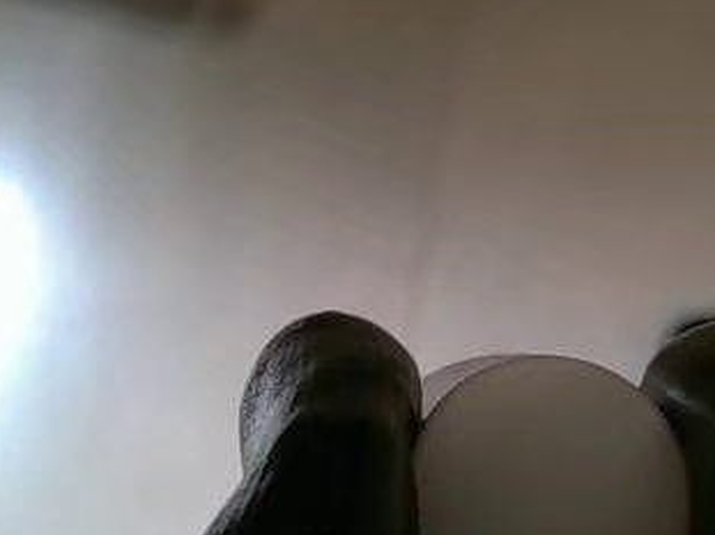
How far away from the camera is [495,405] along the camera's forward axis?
8.8 cm

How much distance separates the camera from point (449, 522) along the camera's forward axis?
8.2cm

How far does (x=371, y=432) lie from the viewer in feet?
0.251

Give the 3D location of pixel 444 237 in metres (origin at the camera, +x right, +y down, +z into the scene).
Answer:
(0.064, -0.021, 0.676)

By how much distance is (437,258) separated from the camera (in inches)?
26.69

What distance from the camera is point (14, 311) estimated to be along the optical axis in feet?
2.673

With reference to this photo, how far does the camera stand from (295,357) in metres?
0.094

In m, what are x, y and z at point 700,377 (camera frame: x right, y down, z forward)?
(0.032, 0.010, 0.084)

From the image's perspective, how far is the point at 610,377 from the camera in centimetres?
8.8

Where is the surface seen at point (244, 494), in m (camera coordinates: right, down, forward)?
(-0.008, 0.017, 0.072)

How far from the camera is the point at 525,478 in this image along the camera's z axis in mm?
82

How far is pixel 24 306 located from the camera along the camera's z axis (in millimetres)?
811

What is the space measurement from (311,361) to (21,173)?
0.781 meters

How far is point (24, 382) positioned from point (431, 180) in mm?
391
